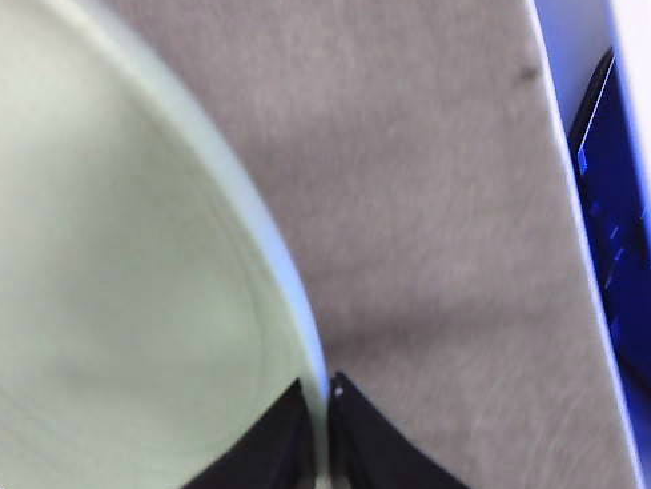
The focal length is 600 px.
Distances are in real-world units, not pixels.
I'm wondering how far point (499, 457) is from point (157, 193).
About 212 mm apart.
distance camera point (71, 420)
Maybe 183 mm.
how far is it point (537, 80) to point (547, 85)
Roughly 5 mm.
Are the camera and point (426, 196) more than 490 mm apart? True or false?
false
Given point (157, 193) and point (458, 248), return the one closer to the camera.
The nearer one is point (157, 193).
